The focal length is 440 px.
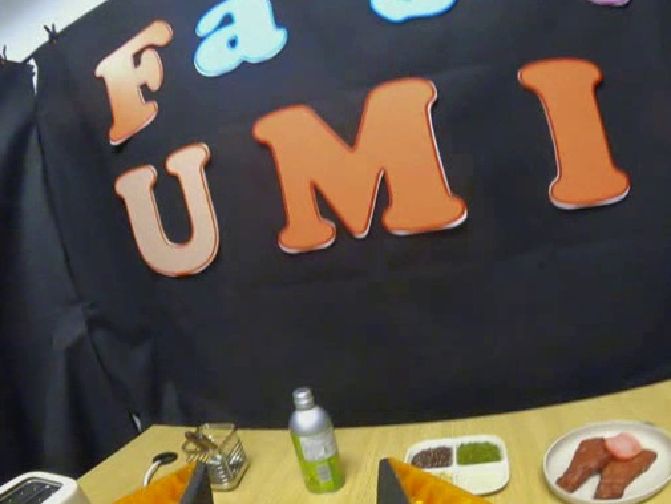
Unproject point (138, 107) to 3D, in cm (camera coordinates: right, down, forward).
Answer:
(-50.6, -45.3, 101.4)

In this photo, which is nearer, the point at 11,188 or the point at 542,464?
the point at 542,464

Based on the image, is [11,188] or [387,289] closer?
[387,289]

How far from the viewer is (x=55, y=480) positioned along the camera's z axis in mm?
385

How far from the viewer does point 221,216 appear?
94.2cm

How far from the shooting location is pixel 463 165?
2.461 ft

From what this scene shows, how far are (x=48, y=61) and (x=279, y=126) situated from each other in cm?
108.5

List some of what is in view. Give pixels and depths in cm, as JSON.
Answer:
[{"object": "green bottle", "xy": [315, 444], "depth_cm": 54.9}, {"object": "small metal rack", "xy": [219, 454], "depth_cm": 60.3}, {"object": "white divided tray", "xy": [459, 460], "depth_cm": 54.8}, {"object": "white plate", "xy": [614, 463], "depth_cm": 41.5}]

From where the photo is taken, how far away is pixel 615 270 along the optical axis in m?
0.675

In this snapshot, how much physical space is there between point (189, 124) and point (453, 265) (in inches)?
27.34

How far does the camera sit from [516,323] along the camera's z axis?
0.744 metres

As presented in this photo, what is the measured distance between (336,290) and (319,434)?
37.0 centimetres

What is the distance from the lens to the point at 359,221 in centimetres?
82.3

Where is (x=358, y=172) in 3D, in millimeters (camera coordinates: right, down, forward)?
(44, -173, 812)

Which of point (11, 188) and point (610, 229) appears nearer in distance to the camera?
point (610, 229)

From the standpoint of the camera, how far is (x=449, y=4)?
719 millimetres

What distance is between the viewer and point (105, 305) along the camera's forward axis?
1145 millimetres

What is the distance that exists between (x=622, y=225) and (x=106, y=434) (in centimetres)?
142.9
